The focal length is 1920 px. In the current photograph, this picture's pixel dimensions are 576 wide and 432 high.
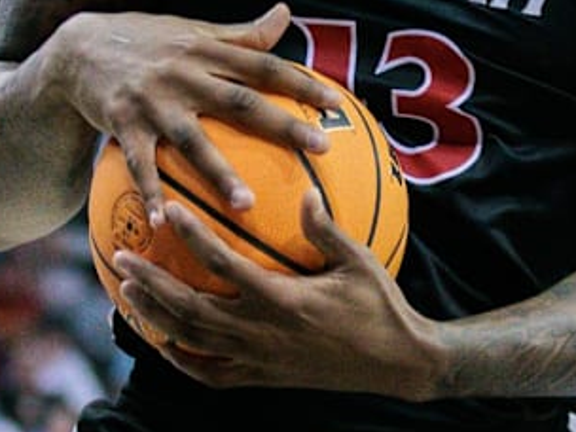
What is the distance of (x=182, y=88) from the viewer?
207 cm

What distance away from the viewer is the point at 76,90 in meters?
2.23

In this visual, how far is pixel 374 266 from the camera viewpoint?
2.01 m

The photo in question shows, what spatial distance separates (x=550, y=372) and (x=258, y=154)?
0.46 m

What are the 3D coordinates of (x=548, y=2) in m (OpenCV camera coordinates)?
(0.33, -0.27, 2.43)

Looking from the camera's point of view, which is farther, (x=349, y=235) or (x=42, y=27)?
(x=42, y=27)

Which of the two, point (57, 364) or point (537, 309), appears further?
point (57, 364)

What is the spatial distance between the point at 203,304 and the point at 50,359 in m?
9.32

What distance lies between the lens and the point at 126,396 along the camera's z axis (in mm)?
2561

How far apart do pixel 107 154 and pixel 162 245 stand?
0.68 feet

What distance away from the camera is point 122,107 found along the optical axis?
212 cm

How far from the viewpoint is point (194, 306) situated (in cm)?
201

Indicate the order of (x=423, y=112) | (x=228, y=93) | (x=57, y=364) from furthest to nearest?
(x=57, y=364) → (x=423, y=112) → (x=228, y=93)

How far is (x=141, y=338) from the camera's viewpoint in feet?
8.16

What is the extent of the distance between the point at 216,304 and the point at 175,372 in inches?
18.8

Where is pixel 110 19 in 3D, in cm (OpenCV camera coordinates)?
(-21, -23, 225)

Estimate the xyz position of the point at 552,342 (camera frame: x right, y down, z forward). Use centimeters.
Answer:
(31, 15, 223)

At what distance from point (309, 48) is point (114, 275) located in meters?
0.46

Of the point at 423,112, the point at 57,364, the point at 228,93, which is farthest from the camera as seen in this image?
the point at 57,364

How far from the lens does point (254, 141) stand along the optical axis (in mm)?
2060

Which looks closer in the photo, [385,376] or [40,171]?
[385,376]

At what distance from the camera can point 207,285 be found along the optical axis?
6.69 feet

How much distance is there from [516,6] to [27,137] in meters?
0.65
